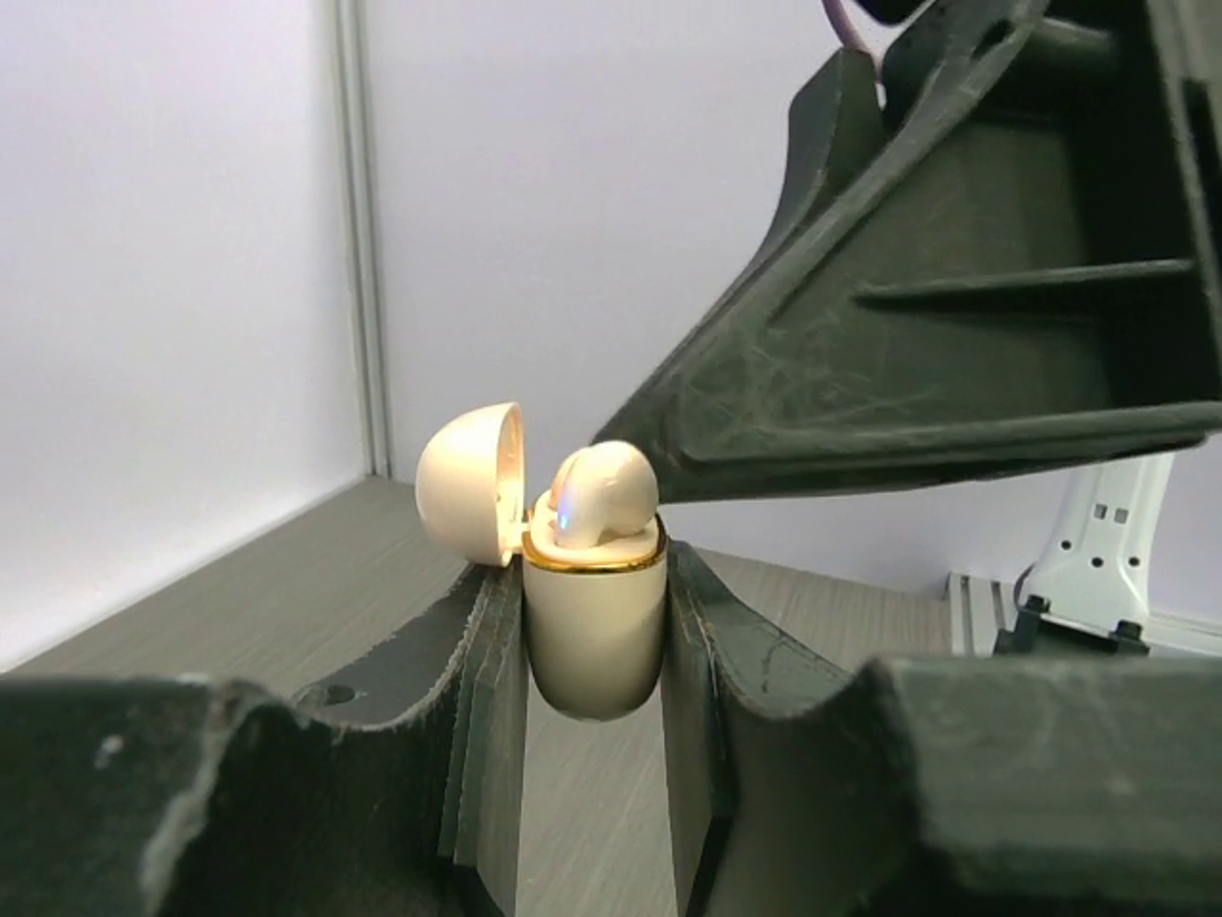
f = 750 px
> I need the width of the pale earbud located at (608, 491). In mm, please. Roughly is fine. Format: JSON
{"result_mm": 15}
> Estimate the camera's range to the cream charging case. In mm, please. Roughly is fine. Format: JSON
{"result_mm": 107}
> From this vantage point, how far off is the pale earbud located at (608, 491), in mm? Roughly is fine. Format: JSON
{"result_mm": 109}
